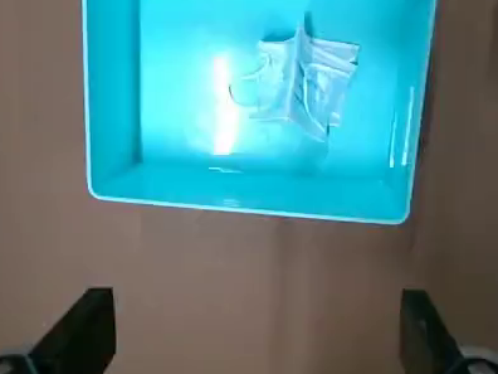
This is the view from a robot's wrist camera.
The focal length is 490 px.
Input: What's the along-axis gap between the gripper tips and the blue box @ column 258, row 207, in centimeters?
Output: 32.6 cm
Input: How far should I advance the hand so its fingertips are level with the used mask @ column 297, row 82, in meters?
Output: 0.387 m
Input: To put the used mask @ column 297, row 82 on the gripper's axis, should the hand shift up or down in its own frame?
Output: up
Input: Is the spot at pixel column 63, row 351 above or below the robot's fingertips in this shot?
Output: below
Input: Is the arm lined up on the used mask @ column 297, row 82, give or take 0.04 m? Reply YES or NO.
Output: NO
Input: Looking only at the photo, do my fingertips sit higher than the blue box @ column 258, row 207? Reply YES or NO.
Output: NO
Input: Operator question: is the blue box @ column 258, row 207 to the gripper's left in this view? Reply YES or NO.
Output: YES
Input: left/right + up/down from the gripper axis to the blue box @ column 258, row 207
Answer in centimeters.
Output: 2.5 cm left, 5.9 cm down
